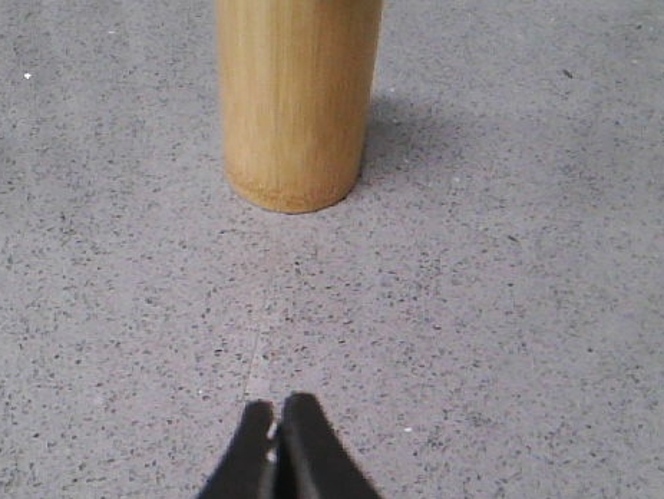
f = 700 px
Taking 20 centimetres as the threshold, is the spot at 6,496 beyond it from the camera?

Yes.

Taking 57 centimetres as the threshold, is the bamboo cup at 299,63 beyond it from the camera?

No.

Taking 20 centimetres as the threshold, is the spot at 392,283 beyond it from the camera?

Yes.

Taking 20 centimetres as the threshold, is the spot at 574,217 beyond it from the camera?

Yes.

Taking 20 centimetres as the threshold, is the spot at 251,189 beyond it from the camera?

Yes.

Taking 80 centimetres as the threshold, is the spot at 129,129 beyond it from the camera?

No.

